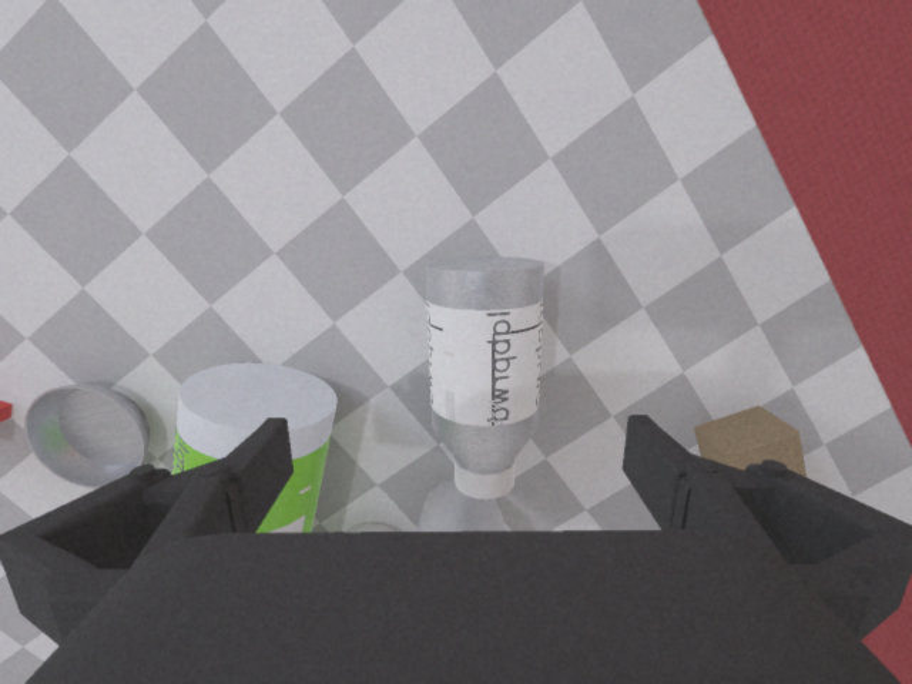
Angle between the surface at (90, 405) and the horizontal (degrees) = 0
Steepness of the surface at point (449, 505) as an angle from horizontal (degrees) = 87
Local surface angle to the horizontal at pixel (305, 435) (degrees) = 54
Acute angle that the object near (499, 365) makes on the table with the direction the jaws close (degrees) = 89
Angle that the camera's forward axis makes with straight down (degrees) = 17
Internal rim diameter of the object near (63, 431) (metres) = 0.06
